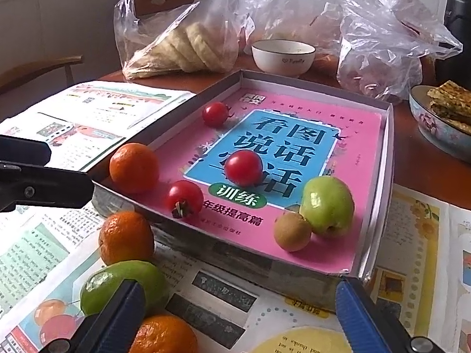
Q1. With the gripper at the image centre, which of its sides is more likely to bump the green fruit at 328,208, left or right?
A1. Right.

Q2. After a horizontal flip (left swapped with right), which half of the image would the green fruit at 328,208 be in, left or right?
A2. Left.

